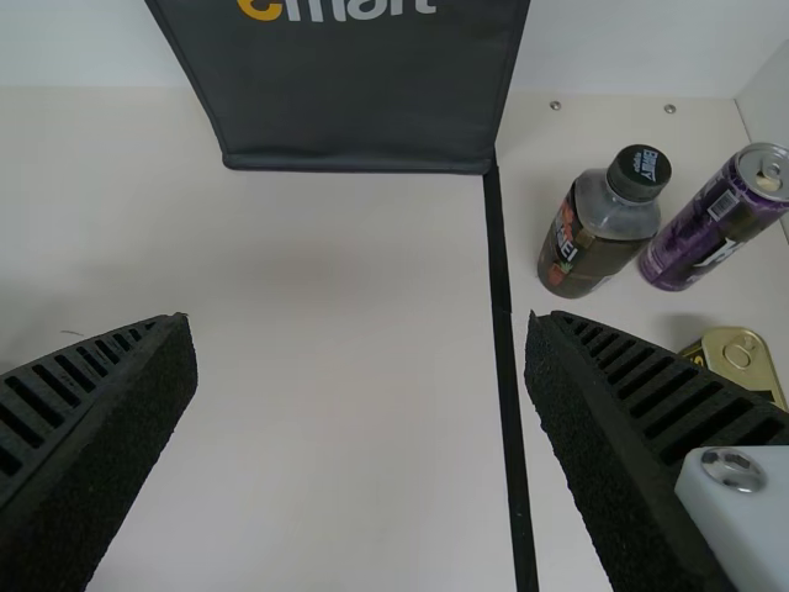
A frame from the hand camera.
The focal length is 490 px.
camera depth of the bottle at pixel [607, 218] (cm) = 36.9
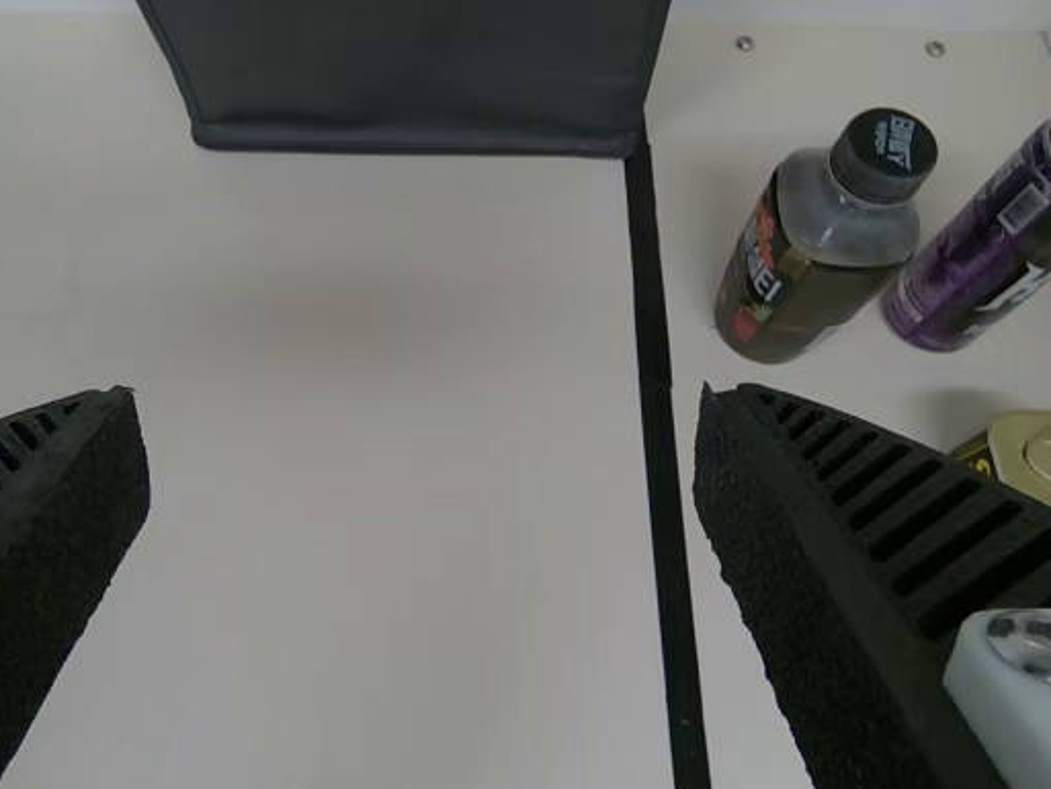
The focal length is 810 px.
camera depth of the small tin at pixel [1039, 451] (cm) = 41.3
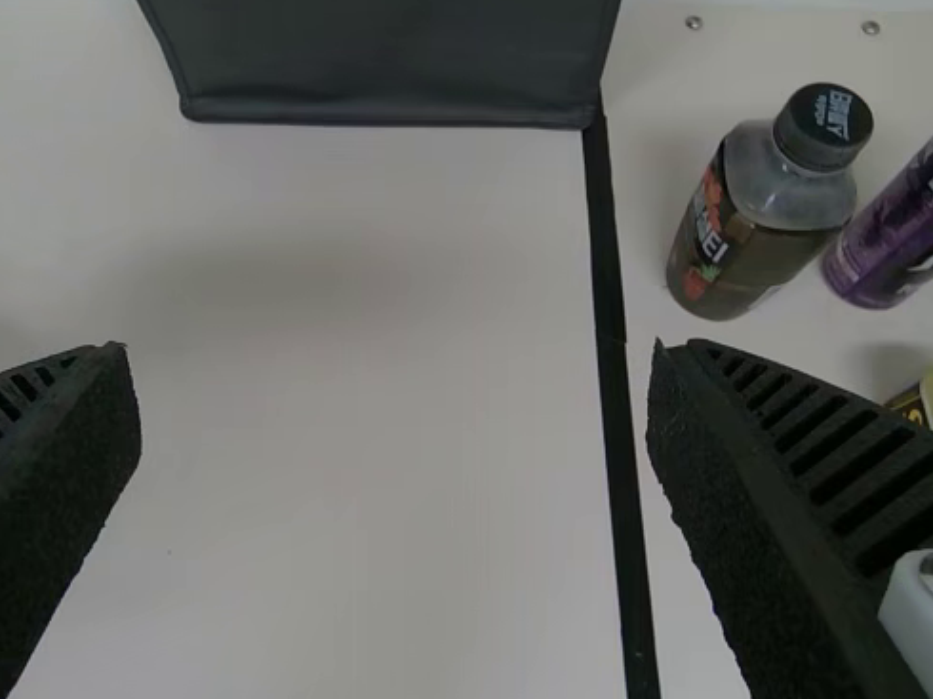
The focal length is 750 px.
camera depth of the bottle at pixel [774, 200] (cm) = 37.0
